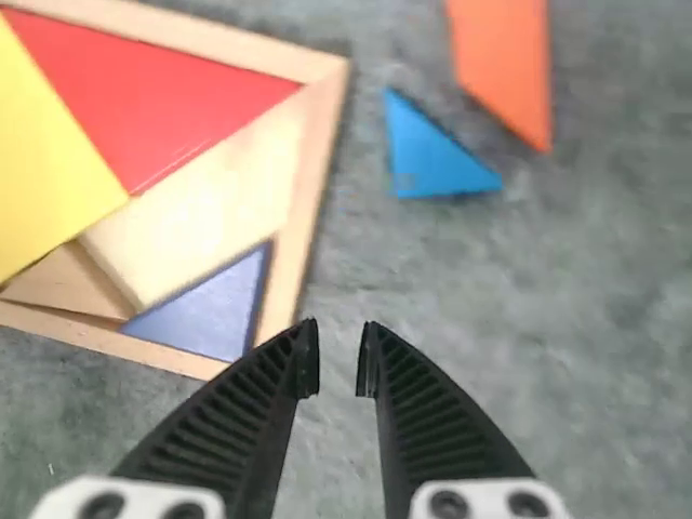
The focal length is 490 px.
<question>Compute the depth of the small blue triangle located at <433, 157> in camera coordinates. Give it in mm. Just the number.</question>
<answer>153</answer>
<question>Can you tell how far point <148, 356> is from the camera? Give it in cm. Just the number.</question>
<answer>18.0</answer>
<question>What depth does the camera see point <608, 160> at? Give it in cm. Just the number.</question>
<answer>15.9</answer>
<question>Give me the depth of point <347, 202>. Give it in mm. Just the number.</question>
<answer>168</answer>
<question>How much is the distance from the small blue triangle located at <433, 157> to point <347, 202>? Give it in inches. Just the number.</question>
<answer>1.3</answer>
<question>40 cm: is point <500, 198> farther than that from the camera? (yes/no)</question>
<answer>no</answer>
